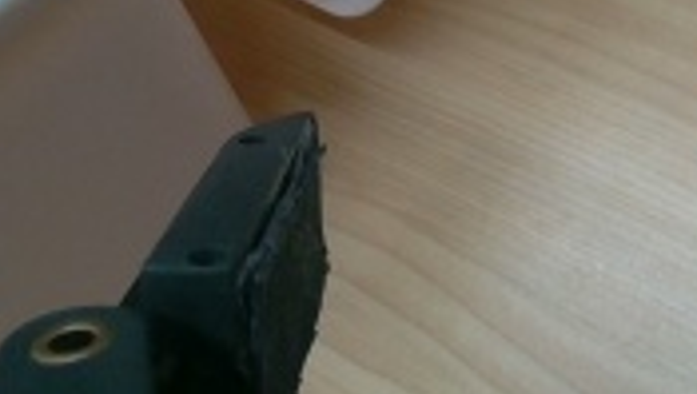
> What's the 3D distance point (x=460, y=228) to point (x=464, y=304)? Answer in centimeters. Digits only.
2.5
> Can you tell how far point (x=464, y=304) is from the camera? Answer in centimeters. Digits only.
25.0
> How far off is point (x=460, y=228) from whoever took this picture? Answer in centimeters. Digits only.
26.3
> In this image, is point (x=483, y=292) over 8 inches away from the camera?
Yes
